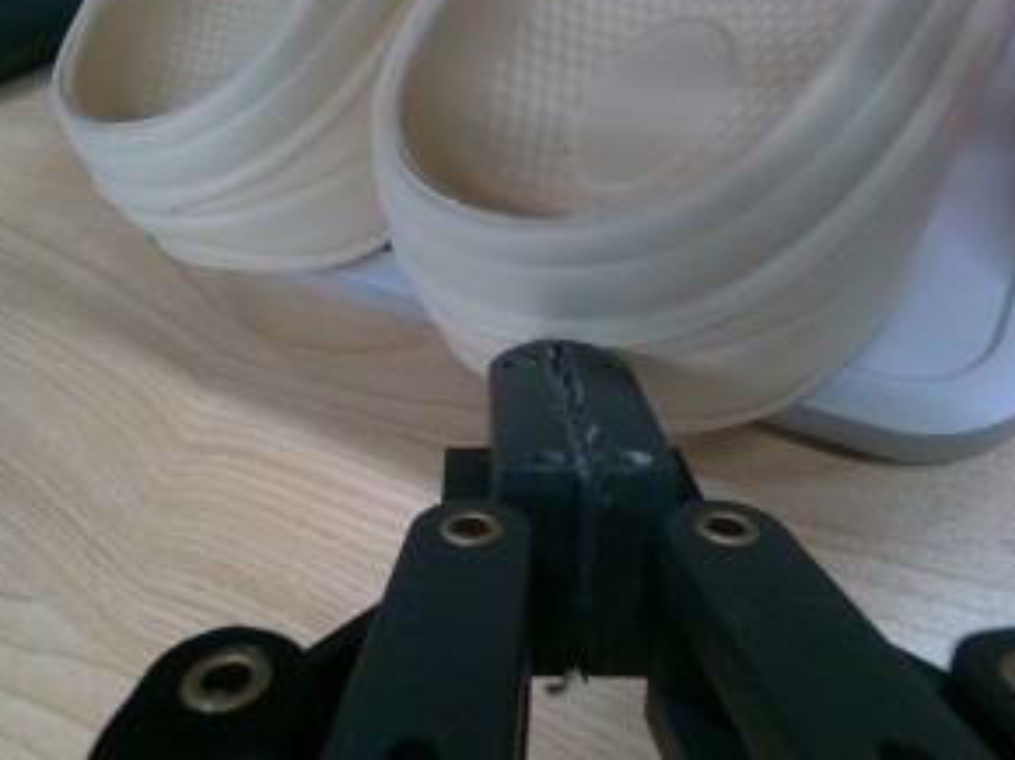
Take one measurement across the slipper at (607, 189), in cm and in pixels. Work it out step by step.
Real size ~ 8.3 cm
Edges: (379, 189), (939, 189)
Apparent size = 939 - 379 = 560 px
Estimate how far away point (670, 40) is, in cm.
13.6
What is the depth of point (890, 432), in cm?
12.1
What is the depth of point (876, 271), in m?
0.112
